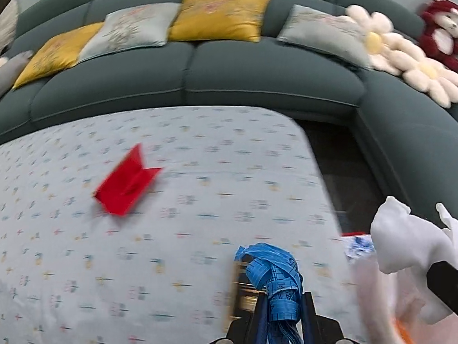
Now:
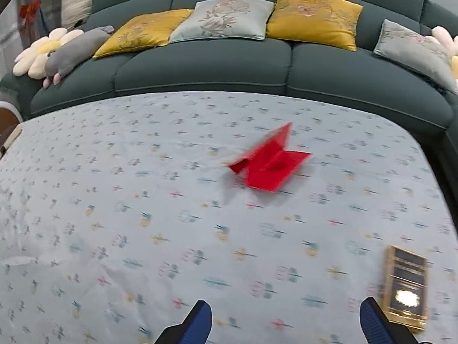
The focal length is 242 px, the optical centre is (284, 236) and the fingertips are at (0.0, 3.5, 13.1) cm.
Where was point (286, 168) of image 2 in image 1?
[139, 188]
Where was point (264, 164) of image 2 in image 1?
[124, 187]
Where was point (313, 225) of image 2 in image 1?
[161, 241]
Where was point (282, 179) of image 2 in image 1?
[133, 200]
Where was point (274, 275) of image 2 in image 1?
[127, 295]
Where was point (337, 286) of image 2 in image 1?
[182, 299]
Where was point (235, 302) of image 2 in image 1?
[98, 323]
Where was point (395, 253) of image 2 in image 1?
[241, 257]
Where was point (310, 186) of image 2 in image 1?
[162, 202]
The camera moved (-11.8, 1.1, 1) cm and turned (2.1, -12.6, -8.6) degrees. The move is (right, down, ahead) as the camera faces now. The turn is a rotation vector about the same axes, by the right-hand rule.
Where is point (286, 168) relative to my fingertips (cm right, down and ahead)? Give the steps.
Match in image 1: (139, 188)
Lens distortion: too large to triangulate
Depth by eye ~ 29.5 cm
Right of the camera ~ 0.3 cm
Down from the camera ~ -8.5 cm
Offset = (right, down, depth) - fingertips = (0.3, -8.5, 29.5) - (0.0, 3.5, 13.1) = (0.3, -12.0, 16.4) cm
Is that point where the fingertips would close? no
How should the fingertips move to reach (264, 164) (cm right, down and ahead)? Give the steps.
Match in image 1: (124, 187)
Lens distortion: too large to triangulate
Depth by eye ~ 30.4 cm
Right of the camera ~ -2.6 cm
Down from the camera ~ -9.4 cm
Offset = (right, down, depth) - fingertips = (-2.6, -9.4, 30.4) - (0.0, 3.5, 13.1) = (-2.6, -12.9, 17.3) cm
Is that point where the fingertips would close? no
